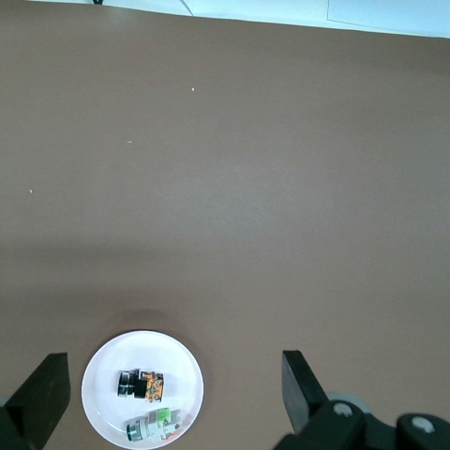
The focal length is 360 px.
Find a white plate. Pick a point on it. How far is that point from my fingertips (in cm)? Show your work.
Where the fingertips would meet: at (175, 358), depth ≈ 16.4 cm
White plate: at (145, 351), depth ≈ 56.0 cm
Ahead = object depth − fingertip depth = 56.0 − 16.4 = 39.6 cm
Right of the fingertips ≈ -7.2 cm
Down from the fingertips ≈ 13.3 cm
Distance = √(ahead² + right² + down²) = √(39.6² + (-7.2)² + 13.3²) = 42.4 cm
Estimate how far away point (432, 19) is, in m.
0.561
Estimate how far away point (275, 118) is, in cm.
57.2
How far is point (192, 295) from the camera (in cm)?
56.9
